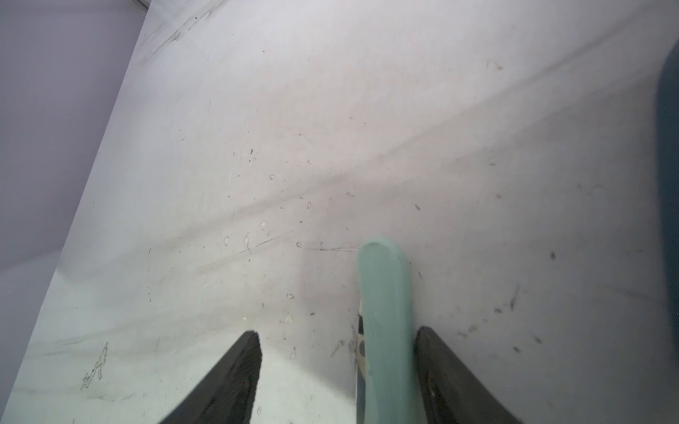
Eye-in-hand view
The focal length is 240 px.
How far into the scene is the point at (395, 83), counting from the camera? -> 129 millimeters
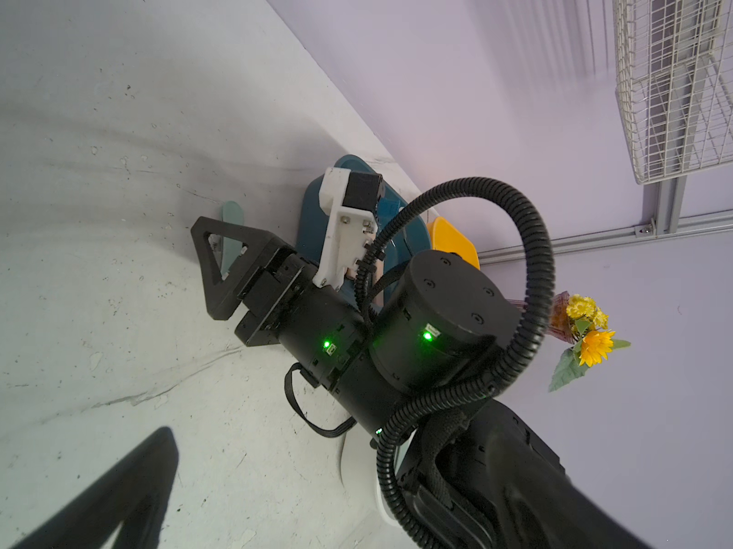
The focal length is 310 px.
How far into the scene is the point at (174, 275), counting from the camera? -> 244 millimeters
